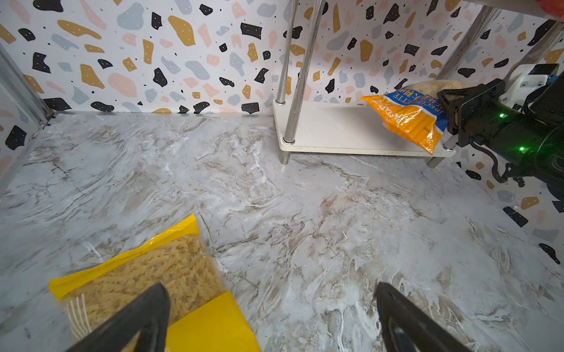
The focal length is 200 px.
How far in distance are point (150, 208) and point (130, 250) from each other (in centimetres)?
9.1

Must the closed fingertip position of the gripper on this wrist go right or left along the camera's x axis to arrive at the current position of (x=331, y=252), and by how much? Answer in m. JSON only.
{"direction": "right", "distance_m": 0.104}

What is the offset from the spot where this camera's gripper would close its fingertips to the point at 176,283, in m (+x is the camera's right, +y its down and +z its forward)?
(-0.142, 0.077, 0.184)

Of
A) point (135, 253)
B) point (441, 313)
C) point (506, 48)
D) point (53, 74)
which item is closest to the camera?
point (135, 253)

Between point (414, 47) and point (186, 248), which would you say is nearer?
point (186, 248)

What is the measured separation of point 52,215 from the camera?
1.123 feet

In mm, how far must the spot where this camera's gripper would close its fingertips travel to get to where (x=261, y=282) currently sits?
259

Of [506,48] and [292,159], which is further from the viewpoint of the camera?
[506,48]

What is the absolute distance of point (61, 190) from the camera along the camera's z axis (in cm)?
37.3

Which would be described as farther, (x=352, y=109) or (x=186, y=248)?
(x=352, y=109)

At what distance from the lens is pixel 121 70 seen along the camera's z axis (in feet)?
1.586

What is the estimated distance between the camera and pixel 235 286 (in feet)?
1.058

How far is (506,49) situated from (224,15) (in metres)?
0.772

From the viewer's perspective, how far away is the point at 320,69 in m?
0.603

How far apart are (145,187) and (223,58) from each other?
36.0cm

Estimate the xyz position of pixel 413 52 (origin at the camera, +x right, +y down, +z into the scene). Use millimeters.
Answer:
(427, -397, 625)

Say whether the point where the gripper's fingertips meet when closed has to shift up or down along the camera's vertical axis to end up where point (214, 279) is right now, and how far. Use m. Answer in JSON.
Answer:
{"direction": "down", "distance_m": 0.086}

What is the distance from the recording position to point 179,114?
0.569 meters

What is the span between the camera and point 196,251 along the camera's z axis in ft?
1.053

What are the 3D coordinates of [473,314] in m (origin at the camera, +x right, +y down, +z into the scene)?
(0.352, 0.215, 0.354)

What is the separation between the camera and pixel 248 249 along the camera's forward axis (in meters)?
0.361

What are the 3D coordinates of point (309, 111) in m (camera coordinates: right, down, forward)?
(0.087, -0.195, 0.554)

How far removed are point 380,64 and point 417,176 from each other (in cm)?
35.1

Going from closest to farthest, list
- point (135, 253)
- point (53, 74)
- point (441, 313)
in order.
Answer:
point (135, 253) < point (441, 313) < point (53, 74)

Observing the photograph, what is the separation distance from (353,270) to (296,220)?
13.6 cm

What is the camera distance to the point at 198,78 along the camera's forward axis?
1.772 feet

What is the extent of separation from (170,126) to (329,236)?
476 mm
